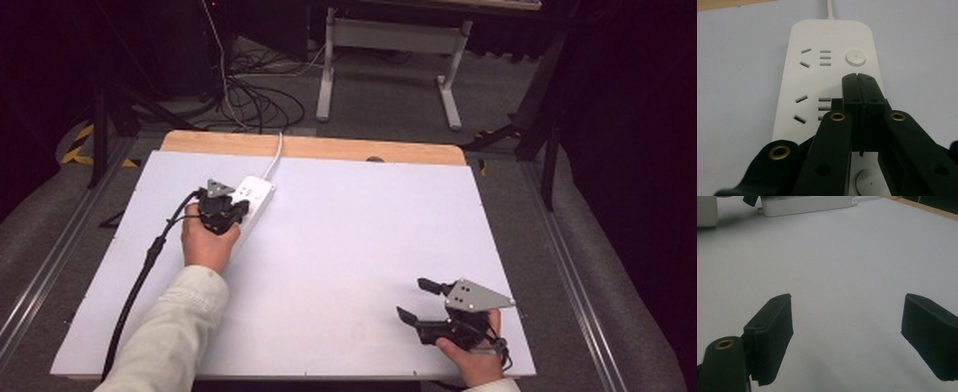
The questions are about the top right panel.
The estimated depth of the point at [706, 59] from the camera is 17.4 centimeters.
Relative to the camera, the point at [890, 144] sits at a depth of 6.8 centimeters.
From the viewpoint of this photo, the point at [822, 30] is 14.5 centimeters away.
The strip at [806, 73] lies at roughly 12.2 centimeters from the camera.
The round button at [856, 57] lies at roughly 12.6 centimeters from the camera.
